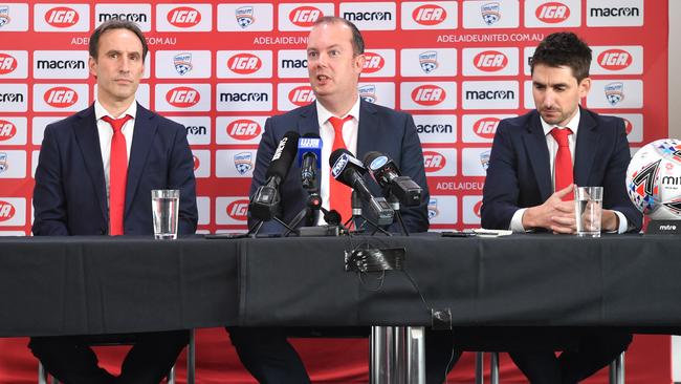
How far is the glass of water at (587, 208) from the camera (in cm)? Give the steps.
Edges: (589, 186), (589, 236)
True size across the view ~ 10.5 cm
Size in pixels = 236 - 186 = 50 px
Focal length ~ 2270 px
Depth = focal length * true size / size in pixels = 2270 * 10.5 / 50 = 476.7 cm
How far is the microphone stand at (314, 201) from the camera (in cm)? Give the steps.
Edges: (314, 176), (314, 236)
True size across the view ~ 12.5 cm
Size in pixels = 236 - 176 = 60 px
Depth = focal length * true size / size in pixels = 2270 * 12.5 / 60 = 472.9 cm
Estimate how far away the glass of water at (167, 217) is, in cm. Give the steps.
Edges: (165, 189), (165, 239)
True size across the view ~ 10.5 cm
Size in pixels = 239 - 189 = 50 px
Depth = focal length * true size / size in pixels = 2270 * 10.5 / 50 = 476.7 cm
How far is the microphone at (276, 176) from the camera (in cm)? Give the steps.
Edges: (286, 132), (260, 221)
True size across the view ~ 19.3 cm
Size in pixels = sqrt((286 - 260)**2 + (221 - 132)**2) = 93 px
Depth = focal length * true size / size in pixels = 2270 * 19.3 / 93 = 471.1 cm
